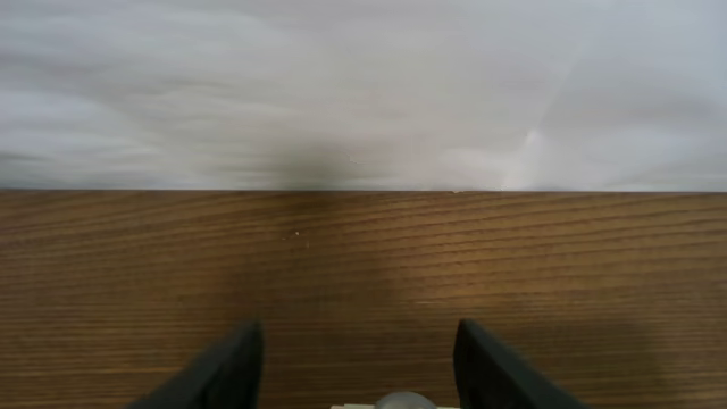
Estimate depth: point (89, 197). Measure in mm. 271 millimetres
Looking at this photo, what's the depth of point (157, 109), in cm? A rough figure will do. 22 centimetres
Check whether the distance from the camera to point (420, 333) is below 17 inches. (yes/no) Yes
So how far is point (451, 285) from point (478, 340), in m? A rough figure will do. 0.15 metres
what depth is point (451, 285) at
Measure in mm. 230 millimetres
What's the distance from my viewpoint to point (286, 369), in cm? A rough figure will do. 20 centimetres
